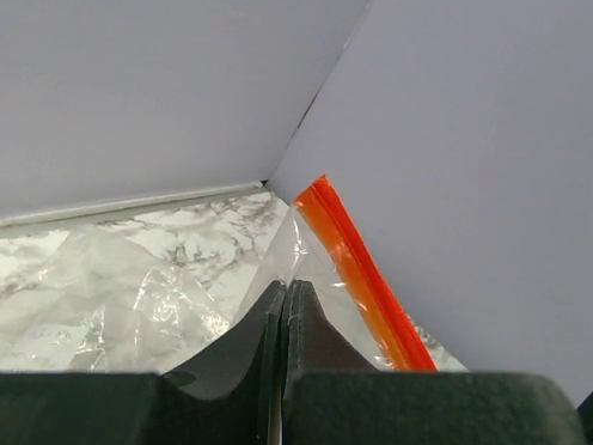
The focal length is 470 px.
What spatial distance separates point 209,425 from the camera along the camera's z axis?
0.150 ft

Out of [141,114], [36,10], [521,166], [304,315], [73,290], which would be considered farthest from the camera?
[521,166]

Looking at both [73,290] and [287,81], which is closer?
[73,290]

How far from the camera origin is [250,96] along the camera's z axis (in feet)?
2.477

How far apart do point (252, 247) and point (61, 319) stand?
1.097 ft

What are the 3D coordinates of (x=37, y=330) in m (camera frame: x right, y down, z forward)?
(-0.250, 0.104, 0.454)

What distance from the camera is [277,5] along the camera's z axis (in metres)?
0.652

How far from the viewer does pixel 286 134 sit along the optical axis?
36.95 inches

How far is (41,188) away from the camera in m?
0.569

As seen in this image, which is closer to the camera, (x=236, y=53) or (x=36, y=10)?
(x=36, y=10)

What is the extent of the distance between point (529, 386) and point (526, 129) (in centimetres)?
79.5

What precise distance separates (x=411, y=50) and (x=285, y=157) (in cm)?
32.8

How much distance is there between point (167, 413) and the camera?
0.035 metres

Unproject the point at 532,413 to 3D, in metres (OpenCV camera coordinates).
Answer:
(0.016, 0.013, 0.031)

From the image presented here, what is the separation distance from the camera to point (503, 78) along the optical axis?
0.736 meters

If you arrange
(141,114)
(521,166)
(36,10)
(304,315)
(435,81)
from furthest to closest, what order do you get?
(435,81) > (521,166) > (141,114) > (36,10) > (304,315)

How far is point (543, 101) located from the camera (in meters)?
0.710

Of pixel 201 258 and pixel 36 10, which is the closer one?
pixel 36 10

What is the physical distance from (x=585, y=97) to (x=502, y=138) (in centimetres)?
12.7

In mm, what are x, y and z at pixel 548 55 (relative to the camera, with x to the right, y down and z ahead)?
(381, -252, 697)

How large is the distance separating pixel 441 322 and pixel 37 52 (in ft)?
2.418

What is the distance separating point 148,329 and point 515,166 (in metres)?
0.602

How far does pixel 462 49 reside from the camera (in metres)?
0.763
